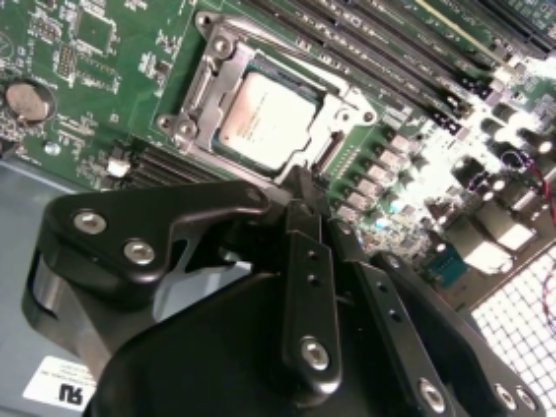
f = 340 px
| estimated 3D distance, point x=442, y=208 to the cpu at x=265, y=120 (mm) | 124 |
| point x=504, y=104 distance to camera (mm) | 179 |
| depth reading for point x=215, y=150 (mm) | 194 |
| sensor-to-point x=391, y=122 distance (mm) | 186 |
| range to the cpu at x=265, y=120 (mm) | 178 |
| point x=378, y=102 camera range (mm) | 180 |
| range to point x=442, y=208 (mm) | 215 |
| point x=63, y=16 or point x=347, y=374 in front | point x=347, y=374 |
